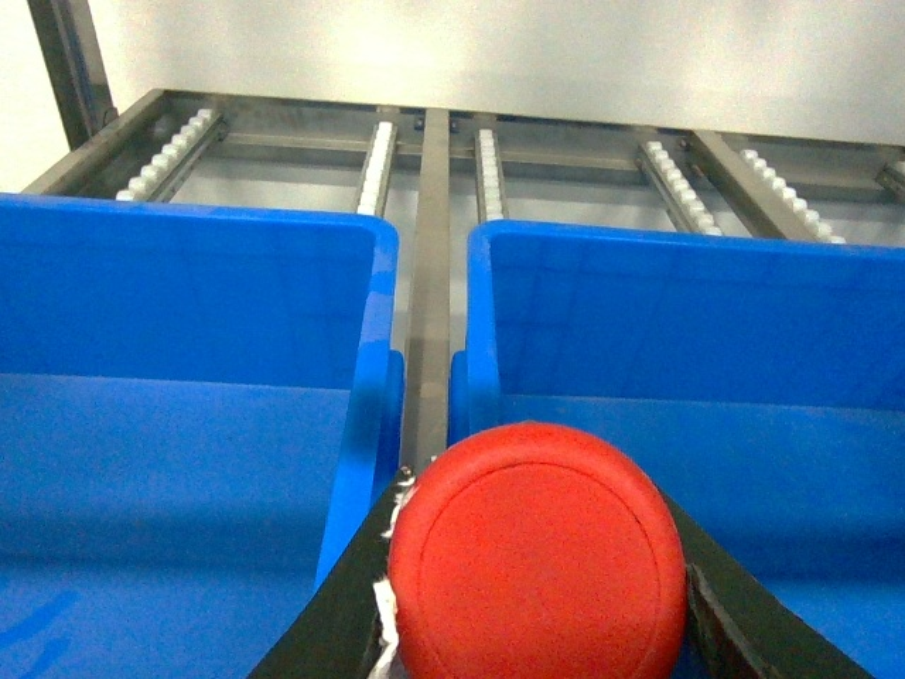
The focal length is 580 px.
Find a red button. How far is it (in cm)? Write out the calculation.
Position in the image: (536, 556)
Edges: (389, 550), (682, 550)
Size in the image = 682 - 389 = 293 px
True size ≈ 3.6 cm
Distance = focal length · true size / size in the image = 580 · 3.6 / 293 = 7.1 cm
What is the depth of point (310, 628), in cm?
6.3
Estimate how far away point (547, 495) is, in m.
0.07
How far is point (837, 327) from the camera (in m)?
0.44
